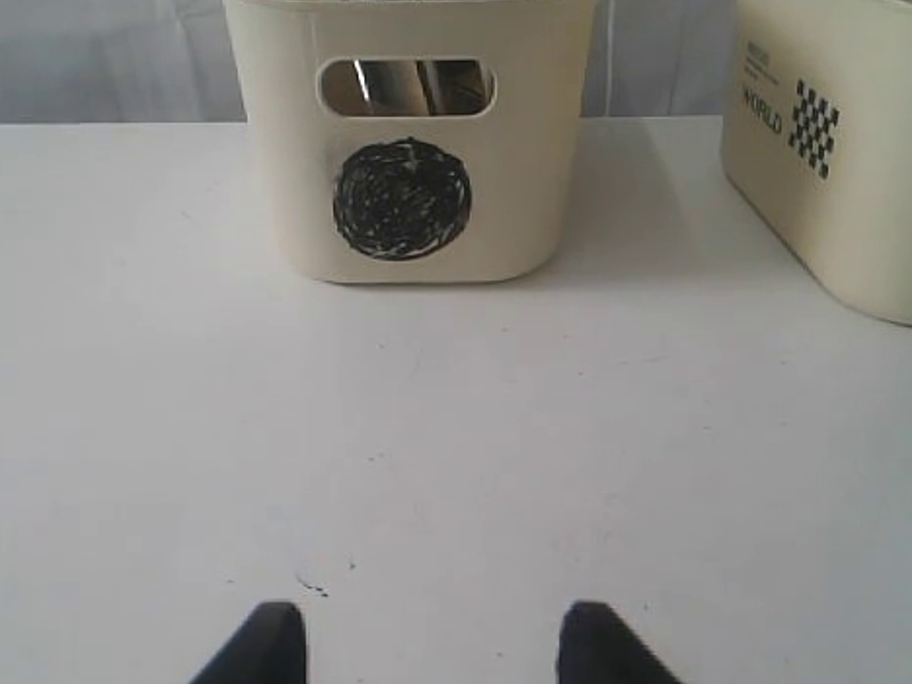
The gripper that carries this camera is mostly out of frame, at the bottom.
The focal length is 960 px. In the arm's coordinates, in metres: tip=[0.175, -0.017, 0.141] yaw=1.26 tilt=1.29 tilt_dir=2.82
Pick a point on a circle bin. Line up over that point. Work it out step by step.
Circle bin: pixel (433, 195)
Spot straight below the gripper: below the picture
Offset right in the picture ≈ 0.006 m
Offset up in the picture ≈ 0.353 m
Picture right, in the arm's axes = (cos(yaw), sin(yaw)) = (cos(1.26), sin(1.26)) = (0.306, 0.952)
Picture up, in the arm's axes = (-sin(yaw), cos(yaw)) = (-0.952, 0.306)
Move = offset right × picture right + offset up × picture up = 0.006 × (0.306, 0.952) + 0.353 × (-0.952, 0.306) = (-0.334, 0.114) m
New position = tip + move = (0.175, -0.017) + (-0.334, 0.114) = (-0.159, 0.097) m
Length of the move = √((-0.334)² + 0.114²) = 0.353 m
Lined up before moving (within 0.02 m)? 0.353 ≥ 0.02, so no
